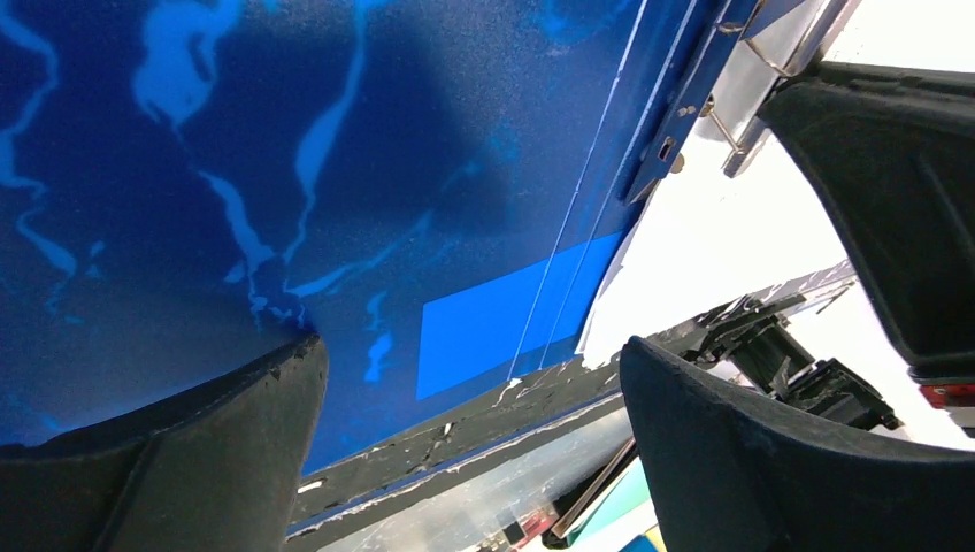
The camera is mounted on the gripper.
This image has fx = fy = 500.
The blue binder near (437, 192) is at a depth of 13 cm.
